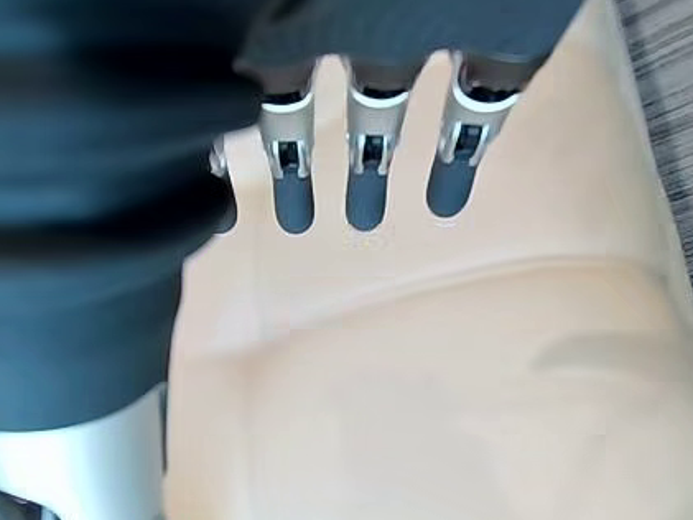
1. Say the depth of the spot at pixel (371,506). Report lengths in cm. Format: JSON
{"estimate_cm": 35.3}
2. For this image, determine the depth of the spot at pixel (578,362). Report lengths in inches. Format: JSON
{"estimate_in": 13.4}
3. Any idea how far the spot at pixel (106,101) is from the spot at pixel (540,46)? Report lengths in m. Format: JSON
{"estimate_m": 0.071}
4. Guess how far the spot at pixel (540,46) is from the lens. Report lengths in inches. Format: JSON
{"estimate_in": 3.6}
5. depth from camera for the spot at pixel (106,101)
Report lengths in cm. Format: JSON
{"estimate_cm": 4.6}
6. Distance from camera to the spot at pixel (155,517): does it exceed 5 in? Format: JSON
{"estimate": false}
